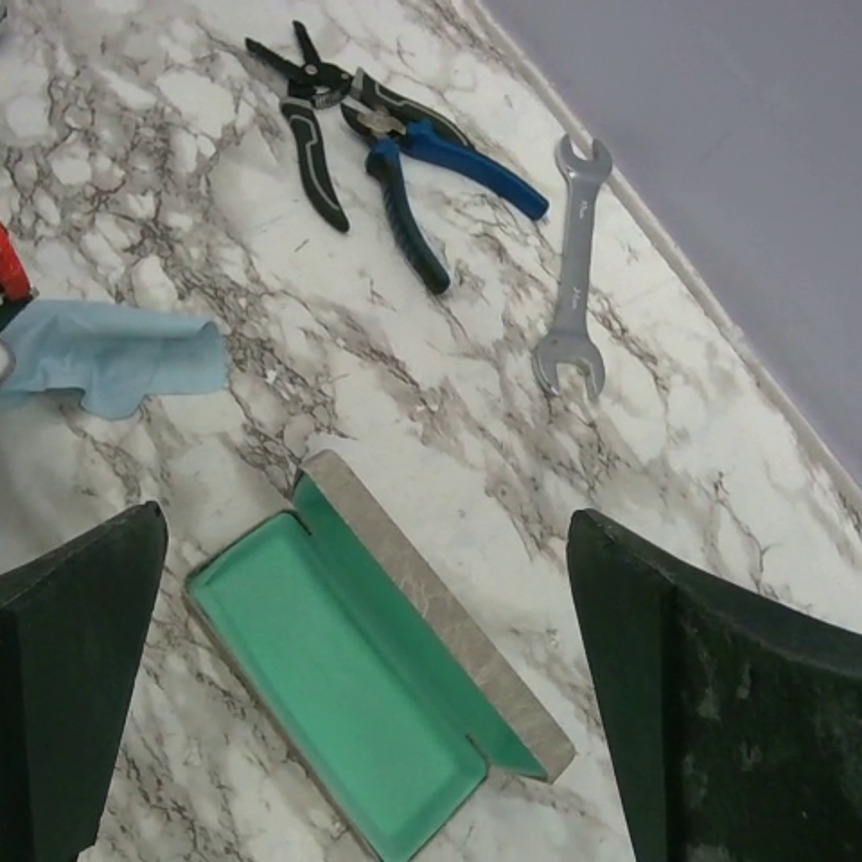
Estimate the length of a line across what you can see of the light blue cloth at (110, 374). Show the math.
Real span: about 5.7 cm
Opposite edges: (106, 417), (118, 306)
Span in the image = sqrt((118 - 106)^2 + (417 - 306)^2) = 112 px
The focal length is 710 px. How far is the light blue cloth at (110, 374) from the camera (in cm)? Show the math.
Depth = focal length * real span / span in the image = 710 * 5.7 / 112 = 36.1 cm
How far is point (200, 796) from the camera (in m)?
0.31
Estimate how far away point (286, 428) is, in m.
0.38
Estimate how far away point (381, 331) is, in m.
0.42
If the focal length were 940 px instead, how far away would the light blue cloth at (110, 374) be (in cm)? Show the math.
Depth = focal length * real span / span in the image = 940 * 5.7 / 112 = 47.8 cm
